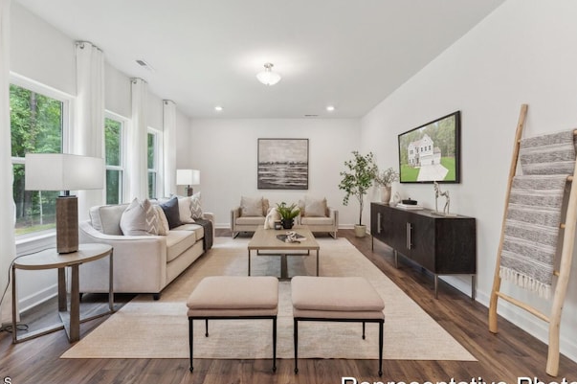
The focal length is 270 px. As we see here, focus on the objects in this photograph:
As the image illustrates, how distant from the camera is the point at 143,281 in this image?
2.67 metres

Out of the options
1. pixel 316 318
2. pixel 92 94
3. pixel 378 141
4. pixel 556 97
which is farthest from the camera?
pixel 378 141

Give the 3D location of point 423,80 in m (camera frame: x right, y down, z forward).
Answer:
(1.88, -1.54, 3.86)

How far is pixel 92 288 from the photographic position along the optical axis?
2.64 metres

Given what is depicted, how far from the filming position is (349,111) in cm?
623

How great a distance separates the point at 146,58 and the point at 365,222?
535cm

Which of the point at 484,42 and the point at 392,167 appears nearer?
the point at 484,42

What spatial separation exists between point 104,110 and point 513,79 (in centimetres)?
455

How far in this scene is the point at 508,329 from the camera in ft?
7.23

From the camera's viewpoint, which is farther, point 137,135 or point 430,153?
point 137,135

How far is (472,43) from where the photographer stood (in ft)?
9.43

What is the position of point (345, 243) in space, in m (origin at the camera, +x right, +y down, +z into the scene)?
(1.10, 1.00, 5.27)

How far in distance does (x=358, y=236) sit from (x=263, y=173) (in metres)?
2.71

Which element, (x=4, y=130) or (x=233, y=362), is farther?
(x=4, y=130)

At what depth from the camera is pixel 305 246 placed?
10.1ft

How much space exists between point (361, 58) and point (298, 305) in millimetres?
3182

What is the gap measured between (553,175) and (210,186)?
20.6ft

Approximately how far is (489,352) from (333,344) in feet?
3.49

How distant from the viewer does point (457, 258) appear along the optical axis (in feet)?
9.11

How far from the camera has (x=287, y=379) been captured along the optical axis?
1606 mm

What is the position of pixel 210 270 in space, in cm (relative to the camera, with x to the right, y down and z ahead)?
(-103, 105, 362)

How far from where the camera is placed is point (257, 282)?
186 centimetres

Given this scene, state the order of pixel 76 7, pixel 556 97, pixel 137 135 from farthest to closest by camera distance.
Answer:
pixel 137 135, pixel 76 7, pixel 556 97
